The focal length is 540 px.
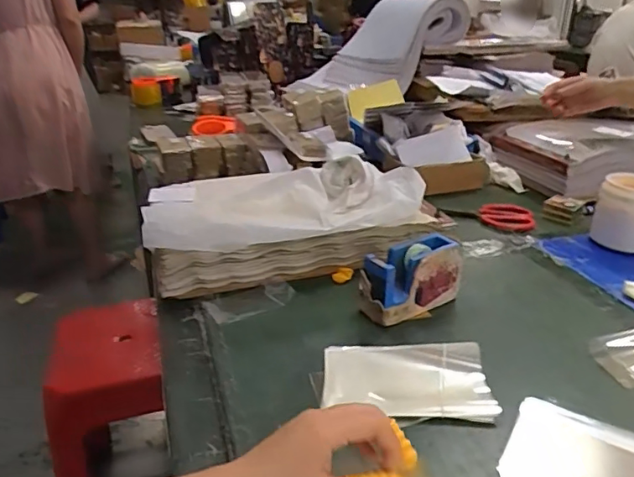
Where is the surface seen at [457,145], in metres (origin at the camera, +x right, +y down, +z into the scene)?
(0.284, -0.187, 1.085)

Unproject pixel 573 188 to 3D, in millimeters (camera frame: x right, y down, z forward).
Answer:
(494, -96, 1034)

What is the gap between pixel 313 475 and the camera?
0.368 meters

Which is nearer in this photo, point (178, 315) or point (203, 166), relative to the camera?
point (178, 315)

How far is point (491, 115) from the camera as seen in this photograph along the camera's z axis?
123.6cm

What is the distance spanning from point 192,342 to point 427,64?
1.162 m

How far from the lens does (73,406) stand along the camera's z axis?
102.3 centimetres

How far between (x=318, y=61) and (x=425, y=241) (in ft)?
5.119

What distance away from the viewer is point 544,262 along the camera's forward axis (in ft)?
2.655

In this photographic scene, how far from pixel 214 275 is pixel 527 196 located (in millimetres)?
680

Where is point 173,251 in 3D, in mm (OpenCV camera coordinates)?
(-192, 17, 716)

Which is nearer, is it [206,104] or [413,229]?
[413,229]

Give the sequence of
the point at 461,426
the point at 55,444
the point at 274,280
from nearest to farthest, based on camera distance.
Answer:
the point at 461,426 < the point at 274,280 < the point at 55,444

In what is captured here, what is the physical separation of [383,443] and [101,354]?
881 millimetres

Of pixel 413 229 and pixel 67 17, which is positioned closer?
pixel 413 229

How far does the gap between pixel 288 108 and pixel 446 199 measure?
41.3 cm

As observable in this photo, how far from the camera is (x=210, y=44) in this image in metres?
1.768

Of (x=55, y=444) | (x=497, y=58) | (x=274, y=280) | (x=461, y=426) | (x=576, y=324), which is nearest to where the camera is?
(x=461, y=426)

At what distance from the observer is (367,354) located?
607 millimetres

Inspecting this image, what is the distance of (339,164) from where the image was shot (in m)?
0.872

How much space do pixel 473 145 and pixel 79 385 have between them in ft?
3.119

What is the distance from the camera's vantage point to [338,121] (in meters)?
1.236

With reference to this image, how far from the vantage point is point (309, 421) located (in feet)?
1.274
